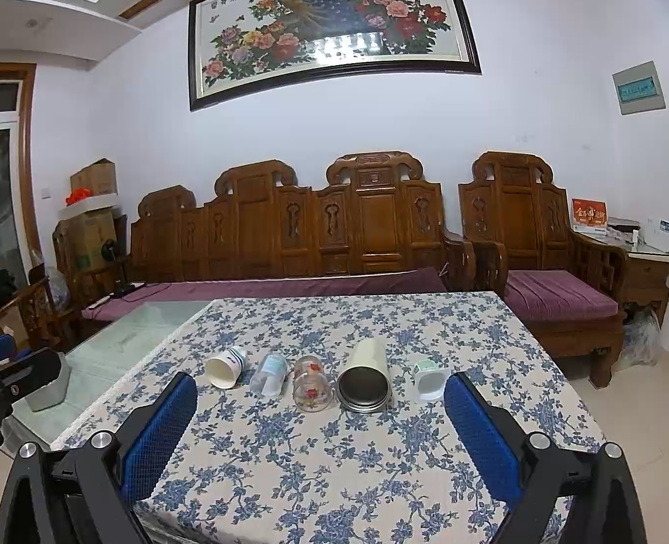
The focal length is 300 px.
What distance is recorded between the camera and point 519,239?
4.765ft

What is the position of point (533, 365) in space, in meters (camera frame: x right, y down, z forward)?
(0.415, 0.185, 0.510)

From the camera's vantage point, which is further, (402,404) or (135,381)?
(135,381)

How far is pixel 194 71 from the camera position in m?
1.575

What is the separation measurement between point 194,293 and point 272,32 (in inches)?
66.11

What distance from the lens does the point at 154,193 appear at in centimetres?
183.5

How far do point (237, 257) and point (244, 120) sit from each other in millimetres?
853

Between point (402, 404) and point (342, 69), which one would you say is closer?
point (402, 404)

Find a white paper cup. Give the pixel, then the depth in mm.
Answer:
[224, 369], 543 mm

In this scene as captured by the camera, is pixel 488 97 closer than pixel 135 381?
No

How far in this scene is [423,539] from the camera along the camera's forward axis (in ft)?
0.755

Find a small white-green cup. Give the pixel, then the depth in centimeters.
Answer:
[428,378], 46.6 centimeters

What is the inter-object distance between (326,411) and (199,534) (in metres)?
0.292

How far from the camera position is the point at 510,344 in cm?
60.5

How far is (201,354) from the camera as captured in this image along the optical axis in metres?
0.685

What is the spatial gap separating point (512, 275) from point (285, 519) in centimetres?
143.4

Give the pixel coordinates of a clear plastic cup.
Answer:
(268,374)

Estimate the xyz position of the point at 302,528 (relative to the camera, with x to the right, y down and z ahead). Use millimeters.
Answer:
(-33, 298, 260)

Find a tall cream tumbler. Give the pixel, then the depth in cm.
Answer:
(366, 377), 48.6 cm

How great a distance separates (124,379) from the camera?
566 mm

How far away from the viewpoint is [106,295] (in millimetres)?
1598
